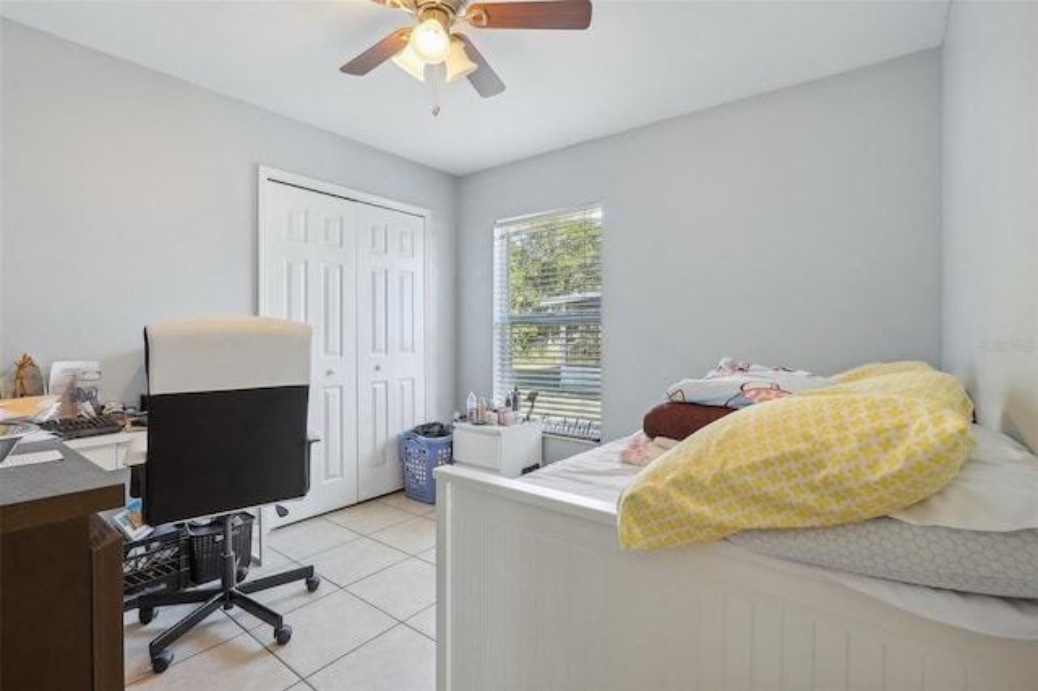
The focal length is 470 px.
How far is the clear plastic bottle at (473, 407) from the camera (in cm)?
359.0
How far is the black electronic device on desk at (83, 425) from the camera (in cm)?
195.1
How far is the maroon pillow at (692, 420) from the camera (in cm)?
172.9
